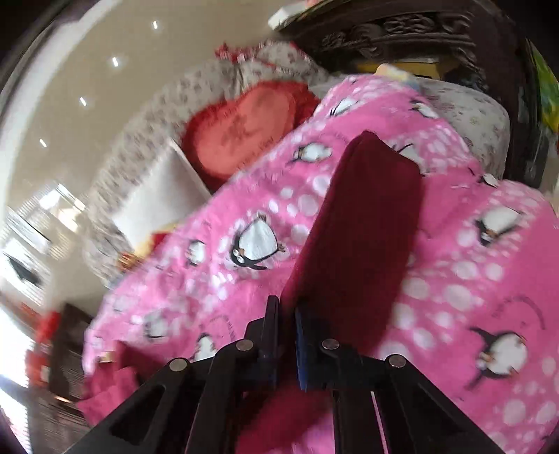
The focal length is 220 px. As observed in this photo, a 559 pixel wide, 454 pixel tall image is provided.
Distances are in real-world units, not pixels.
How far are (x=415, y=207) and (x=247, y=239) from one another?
0.156 metres

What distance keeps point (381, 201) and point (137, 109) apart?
1083mm

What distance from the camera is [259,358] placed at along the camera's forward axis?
0.072 m

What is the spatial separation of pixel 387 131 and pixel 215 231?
22.9 centimetres

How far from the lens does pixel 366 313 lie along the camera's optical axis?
0.126m

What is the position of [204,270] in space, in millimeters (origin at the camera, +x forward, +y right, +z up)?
(236, -88, -26)

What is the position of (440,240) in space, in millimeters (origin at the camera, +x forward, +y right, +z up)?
(139, 129, 6)

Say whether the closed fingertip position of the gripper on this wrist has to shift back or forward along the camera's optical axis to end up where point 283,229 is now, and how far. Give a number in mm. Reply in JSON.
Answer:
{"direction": "forward", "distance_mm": 61}

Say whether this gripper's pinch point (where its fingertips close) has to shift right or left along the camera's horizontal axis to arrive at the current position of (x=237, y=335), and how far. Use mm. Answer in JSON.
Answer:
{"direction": "left", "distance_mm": 35}

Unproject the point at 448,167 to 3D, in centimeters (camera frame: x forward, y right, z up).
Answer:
(17.3, 18.6, 9.0)

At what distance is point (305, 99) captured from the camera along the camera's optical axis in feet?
1.598

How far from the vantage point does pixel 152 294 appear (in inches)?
10.86

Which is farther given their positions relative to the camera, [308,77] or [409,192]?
[308,77]

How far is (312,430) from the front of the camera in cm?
10.3

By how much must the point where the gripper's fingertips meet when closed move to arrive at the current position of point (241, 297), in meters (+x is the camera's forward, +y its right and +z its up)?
(0.046, -0.034, -0.004)

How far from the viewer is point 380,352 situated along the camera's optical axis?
0.366 ft

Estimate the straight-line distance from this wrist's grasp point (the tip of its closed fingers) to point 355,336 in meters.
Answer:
0.050

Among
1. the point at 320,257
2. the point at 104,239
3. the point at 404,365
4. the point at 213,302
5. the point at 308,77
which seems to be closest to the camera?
the point at 404,365

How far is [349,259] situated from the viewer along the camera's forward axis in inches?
5.13

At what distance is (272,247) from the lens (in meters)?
0.187

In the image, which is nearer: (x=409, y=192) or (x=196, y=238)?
(x=409, y=192)

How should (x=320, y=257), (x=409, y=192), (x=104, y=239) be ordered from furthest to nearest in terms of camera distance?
(x=104, y=239) > (x=409, y=192) > (x=320, y=257)

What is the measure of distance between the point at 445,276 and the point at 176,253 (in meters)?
0.341

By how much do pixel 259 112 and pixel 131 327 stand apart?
0.586 m

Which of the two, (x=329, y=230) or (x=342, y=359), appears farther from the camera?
(x=329, y=230)

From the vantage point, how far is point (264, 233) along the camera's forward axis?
19.6 centimetres

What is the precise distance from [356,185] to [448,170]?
14.1cm
